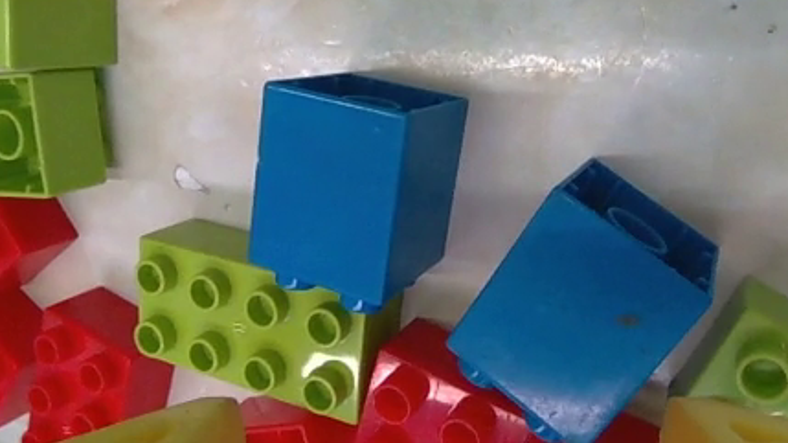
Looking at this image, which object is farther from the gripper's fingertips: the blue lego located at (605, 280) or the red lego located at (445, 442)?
red lego

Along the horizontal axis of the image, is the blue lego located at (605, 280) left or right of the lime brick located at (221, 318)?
right

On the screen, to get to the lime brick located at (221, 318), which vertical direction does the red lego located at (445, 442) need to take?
up

